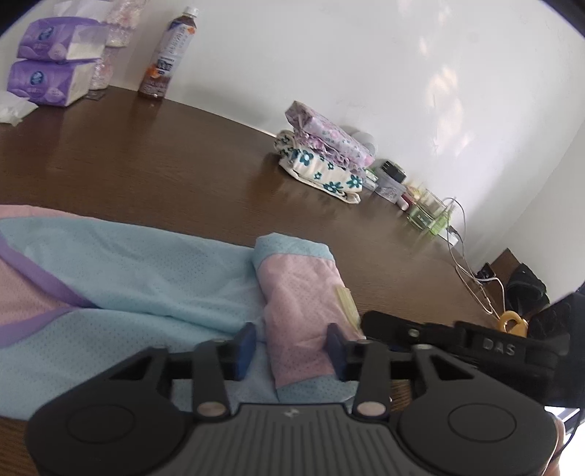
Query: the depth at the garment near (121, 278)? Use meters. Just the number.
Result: 0.150
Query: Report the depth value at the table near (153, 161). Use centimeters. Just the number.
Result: 27.1
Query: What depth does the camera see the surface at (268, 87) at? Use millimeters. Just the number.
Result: 535
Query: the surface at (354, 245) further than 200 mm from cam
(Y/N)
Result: Y
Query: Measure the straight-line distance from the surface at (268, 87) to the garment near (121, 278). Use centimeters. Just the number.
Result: 57.4
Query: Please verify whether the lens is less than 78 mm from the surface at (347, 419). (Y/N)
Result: Y
